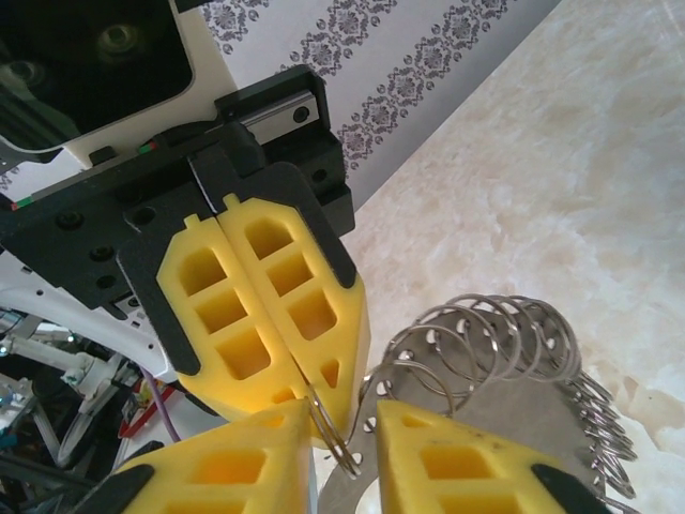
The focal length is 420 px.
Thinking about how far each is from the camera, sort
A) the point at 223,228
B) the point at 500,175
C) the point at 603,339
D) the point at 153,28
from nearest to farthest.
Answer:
the point at 153,28, the point at 223,228, the point at 603,339, the point at 500,175

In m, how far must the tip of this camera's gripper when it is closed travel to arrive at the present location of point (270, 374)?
0.021

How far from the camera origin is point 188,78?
4.06 inches

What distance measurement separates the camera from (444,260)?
46.9 cm

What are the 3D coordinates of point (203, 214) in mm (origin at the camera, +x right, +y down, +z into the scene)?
(-37, -12, 111)

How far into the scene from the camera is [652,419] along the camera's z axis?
24.3cm

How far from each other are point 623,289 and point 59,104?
1.117 ft

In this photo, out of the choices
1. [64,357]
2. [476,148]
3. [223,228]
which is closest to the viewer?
[223,228]

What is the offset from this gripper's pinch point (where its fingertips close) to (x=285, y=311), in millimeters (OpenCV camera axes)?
(-15, -23, 11)

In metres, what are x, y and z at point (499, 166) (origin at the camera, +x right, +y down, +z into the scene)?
(0.184, -0.112, 0.494)

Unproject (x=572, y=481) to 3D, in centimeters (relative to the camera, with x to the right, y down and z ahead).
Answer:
(3.3, 3.1, 5.9)

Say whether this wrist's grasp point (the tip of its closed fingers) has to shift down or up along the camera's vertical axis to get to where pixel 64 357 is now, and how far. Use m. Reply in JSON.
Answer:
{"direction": "down", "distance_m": 0.254}

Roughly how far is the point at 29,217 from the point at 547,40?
66.3cm

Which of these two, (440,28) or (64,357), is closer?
(440,28)

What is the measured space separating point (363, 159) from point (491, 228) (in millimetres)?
345

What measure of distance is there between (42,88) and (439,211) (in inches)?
19.07

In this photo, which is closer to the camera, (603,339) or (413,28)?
(603,339)

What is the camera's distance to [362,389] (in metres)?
0.109

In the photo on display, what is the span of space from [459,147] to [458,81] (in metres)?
0.175

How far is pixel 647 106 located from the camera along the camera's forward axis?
1.246ft

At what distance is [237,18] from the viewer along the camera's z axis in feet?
1.973

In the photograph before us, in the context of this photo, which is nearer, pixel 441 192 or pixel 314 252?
pixel 314 252

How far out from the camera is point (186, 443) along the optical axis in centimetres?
7.1

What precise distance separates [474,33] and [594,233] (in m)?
0.465

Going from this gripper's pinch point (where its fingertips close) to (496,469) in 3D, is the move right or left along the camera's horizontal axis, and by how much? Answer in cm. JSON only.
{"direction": "right", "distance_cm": 2.3}

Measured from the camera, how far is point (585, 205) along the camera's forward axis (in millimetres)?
368

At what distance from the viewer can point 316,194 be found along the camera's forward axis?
16.2 centimetres
